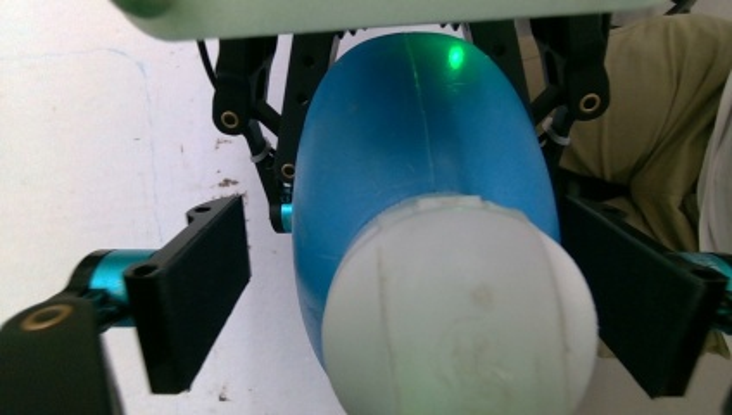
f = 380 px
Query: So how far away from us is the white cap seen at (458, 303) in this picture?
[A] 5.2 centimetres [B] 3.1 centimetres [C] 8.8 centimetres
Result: [A] 5.2 centimetres
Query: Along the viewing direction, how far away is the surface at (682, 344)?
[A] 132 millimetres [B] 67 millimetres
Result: [B] 67 millimetres
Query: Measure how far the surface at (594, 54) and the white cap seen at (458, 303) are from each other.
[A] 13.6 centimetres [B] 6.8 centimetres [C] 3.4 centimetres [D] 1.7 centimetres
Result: [B] 6.8 centimetres
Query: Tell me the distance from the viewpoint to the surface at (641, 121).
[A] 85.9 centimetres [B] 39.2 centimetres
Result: [B] 39.2 centimetres
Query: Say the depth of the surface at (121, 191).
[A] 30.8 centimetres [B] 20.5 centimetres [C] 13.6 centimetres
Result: [A] 30.8 centimetres
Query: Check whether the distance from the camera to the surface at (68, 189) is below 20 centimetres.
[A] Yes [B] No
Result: [B] No
